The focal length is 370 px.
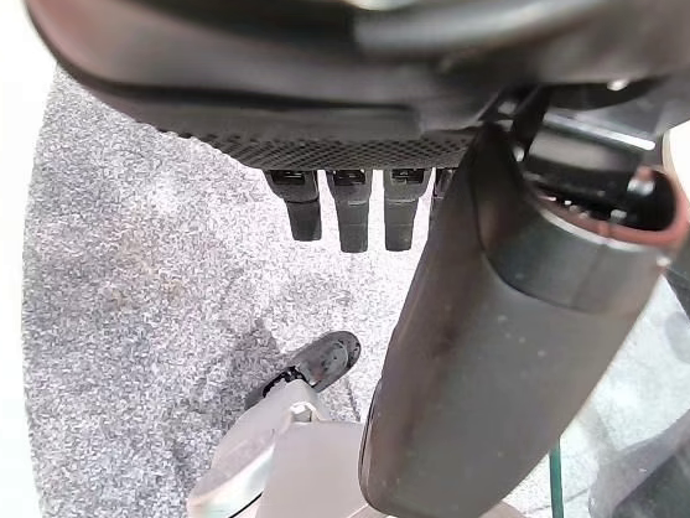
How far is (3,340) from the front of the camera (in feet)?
1.71

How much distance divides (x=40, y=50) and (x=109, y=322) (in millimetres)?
447

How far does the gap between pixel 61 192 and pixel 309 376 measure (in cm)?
44.2

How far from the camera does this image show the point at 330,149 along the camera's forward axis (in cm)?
9.1

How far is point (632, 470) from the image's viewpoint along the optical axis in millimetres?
590

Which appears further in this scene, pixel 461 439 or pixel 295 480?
pixel 295 480

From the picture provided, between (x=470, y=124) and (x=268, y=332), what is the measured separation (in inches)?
21.29

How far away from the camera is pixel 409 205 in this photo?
16.8cm

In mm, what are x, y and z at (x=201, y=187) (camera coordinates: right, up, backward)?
(-222, 109, -607)

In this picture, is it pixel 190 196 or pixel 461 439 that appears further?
pixel 190 196

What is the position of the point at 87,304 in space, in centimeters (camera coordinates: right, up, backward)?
(-35.3, -6.4, -54.3)

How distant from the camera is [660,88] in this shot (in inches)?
1.87

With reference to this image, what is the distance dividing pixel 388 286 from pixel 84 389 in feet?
1.45

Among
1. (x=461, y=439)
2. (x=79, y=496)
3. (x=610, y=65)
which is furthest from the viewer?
(x=79, y=496)

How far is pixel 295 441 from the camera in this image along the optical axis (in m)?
0.25

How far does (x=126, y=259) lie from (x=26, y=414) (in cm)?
22.7

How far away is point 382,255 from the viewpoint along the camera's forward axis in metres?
0.62

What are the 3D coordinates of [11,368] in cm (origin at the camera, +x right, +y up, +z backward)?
(-43.0, -14.3, -51.1)

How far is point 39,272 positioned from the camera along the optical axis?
54.5cm

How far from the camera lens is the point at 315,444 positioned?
0.23 meters

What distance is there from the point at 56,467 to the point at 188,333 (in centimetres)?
21.8

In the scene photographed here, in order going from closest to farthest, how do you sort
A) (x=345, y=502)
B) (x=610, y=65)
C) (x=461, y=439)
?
(x=610, y=65) → (x=461, y=439) → (x=345, y=502)

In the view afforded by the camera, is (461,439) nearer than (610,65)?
No
